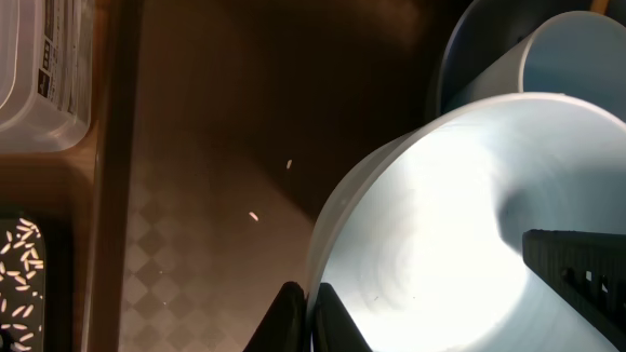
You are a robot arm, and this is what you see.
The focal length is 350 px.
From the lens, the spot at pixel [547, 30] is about 0.17 meters away.
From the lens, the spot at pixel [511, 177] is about 0.13 meters away.
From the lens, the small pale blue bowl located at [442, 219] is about 0.13 meters away.
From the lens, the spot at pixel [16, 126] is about 0.13 meters away.
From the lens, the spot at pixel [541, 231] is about 0.12 meters away.
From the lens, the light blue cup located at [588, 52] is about 0.18 meters away.
